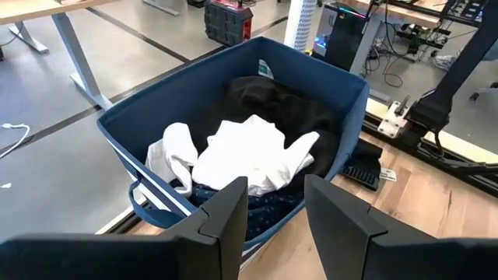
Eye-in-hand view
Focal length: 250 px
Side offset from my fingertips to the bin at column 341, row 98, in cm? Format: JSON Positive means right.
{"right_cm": 15.0}

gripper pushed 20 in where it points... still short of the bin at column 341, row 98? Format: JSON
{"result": false}

